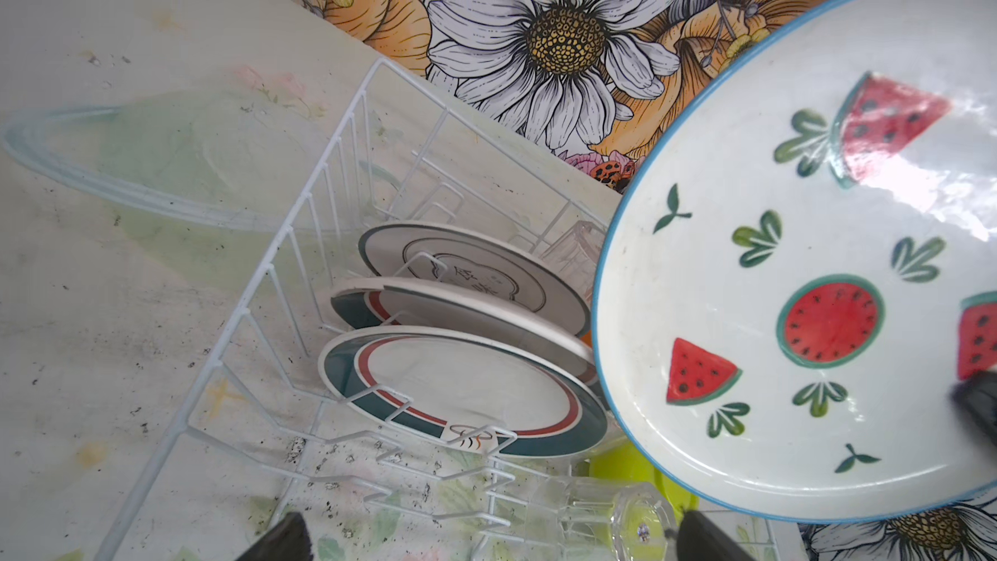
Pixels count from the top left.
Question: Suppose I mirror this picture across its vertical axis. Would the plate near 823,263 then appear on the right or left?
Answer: left

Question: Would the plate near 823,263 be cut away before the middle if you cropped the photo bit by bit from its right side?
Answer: yes

